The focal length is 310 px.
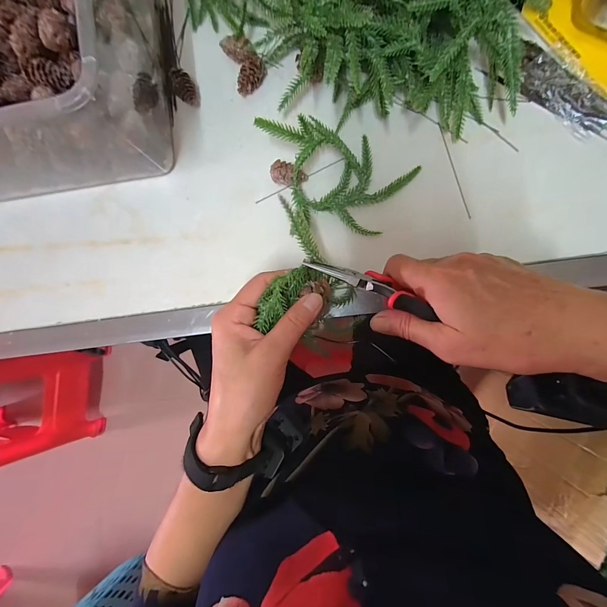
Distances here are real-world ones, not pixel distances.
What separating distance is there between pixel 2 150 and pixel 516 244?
45.5cm

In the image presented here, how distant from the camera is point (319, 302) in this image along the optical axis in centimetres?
23.6

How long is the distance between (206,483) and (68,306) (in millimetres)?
256

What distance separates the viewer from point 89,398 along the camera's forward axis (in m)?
1.101

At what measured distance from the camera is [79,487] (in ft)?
5.814

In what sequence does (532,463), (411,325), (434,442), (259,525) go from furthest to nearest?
(532,463)
(434,442)
(259,525)
(411,325)

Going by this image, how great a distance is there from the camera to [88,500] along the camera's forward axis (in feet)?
5.939

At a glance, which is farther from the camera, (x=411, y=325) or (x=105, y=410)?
(x=105, y=410)

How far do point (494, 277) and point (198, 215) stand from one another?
28.2 centimetres

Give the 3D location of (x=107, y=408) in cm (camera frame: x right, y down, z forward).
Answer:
(-74.2, 39.8, 118.7)

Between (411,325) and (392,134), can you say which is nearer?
(411,325)

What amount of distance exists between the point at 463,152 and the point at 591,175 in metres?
0.119

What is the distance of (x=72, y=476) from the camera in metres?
1.754

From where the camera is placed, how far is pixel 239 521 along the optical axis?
26.3 centimetres

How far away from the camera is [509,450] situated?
704mm

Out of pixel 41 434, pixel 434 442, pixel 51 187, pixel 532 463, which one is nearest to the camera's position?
pixel 434 442

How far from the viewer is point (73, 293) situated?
1.136 ft

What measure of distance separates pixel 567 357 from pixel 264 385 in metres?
0.176

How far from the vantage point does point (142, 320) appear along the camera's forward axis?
0.339 meters

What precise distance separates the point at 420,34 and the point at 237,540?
439 mm

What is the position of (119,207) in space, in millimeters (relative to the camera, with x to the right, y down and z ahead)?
(-199, -104, 340)

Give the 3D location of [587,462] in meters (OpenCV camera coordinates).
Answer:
(0.512, 0.287, 0.565)
